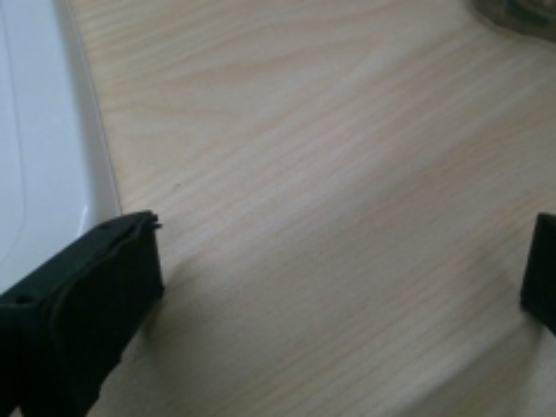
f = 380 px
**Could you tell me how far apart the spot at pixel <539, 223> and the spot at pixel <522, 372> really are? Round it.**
4 centimeters

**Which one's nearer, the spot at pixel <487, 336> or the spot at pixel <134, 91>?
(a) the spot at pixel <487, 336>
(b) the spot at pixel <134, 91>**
a

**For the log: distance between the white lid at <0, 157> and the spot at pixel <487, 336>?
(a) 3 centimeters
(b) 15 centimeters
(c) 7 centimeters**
b

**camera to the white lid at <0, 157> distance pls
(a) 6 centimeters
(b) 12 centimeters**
b

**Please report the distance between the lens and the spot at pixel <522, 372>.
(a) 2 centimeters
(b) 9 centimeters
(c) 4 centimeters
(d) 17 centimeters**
b

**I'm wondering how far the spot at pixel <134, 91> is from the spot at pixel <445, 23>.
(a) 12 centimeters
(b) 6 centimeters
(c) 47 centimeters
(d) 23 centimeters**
a

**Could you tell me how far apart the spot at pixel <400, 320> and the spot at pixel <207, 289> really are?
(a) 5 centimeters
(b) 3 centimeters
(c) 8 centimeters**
a

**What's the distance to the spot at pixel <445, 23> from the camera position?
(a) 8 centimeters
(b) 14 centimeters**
b

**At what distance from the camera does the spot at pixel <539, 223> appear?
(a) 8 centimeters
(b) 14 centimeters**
a

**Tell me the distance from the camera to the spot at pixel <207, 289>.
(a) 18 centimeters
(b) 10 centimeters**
b

